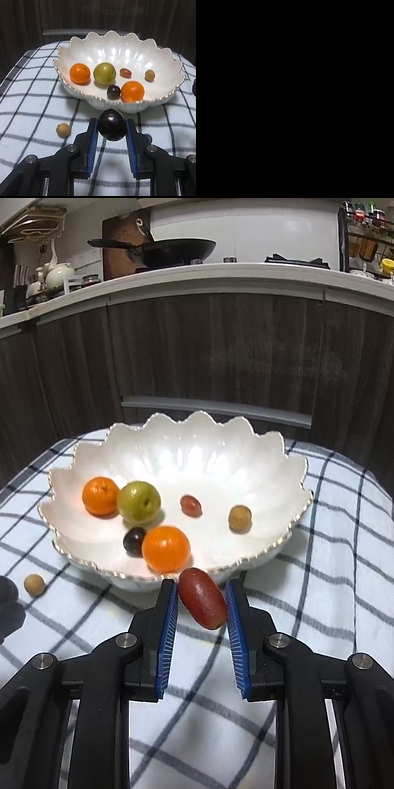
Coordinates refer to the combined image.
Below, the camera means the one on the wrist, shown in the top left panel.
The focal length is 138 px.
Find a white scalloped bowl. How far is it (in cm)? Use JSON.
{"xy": [163, 60], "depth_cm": 34.1}
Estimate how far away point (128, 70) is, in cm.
32.5
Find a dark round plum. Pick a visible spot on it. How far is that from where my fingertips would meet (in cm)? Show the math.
Where the fingertips would meet: at (111, 123), depth ~ 13.1 cm
Dark round plum: at (111, 124), depth ~ 10.9 cm
Forward = object depth - fingertip depth = 10.9 - 13.1 = -2.2 cm
Right of the fingertips ~ 0.0 cm
Down from the fingertips ~ -0.5 cm
Distance = sqrt(forward**2 + right**2 + down**2) = sqrt((-2.2)**2 + 0.0**2 + (-0.5)**2) = 2.3 cm
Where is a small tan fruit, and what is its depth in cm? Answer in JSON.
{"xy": [63, 130], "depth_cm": 20.1}
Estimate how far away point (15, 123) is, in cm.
20.8
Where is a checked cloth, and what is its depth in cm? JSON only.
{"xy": [12, 114], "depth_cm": 22.0}
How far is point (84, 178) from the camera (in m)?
0.062
